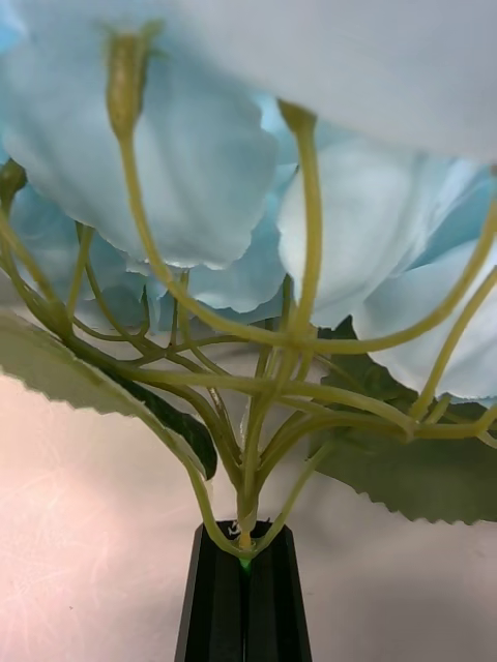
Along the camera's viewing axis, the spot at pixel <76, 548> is 12 centimetres out.
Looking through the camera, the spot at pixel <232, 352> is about 11 centimetres away.
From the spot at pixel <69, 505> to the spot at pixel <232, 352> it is 7 centimetres.
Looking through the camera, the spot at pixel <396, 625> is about 12 centimetres away.
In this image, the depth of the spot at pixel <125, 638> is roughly 12 centimetres.
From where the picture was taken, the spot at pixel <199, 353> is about 11 centimetres away.
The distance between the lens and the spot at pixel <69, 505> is 12 centimetres.
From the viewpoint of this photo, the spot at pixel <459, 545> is 12 centimetres away.
